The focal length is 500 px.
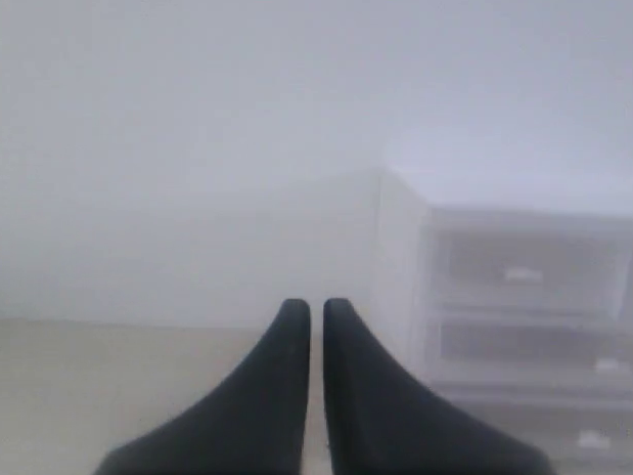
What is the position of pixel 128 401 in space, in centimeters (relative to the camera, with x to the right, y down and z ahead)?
(-19.7, 17.2, 54.1)

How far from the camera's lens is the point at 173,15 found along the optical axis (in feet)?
1.937

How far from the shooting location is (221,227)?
67.3 cm

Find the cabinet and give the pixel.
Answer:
[505, 178]

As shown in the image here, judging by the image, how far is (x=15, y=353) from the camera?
622mm

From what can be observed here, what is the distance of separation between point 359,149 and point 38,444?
46.4 cm

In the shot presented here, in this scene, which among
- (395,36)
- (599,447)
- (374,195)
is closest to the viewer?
(599,447)

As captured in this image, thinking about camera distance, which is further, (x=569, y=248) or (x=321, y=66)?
(x=321, y=66)

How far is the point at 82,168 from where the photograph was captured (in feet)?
2.121

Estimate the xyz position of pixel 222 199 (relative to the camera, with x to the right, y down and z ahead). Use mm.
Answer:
(-124, -51, 661)

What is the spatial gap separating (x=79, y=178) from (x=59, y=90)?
110 mm

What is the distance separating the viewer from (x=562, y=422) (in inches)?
19.22

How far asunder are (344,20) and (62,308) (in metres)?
0.531

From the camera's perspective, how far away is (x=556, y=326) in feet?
1.507

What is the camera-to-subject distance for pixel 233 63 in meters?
0.609

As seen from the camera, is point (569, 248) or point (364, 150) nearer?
point (569, 248)

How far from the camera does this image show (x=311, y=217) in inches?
26.37

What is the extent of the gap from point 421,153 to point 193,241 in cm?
32.3
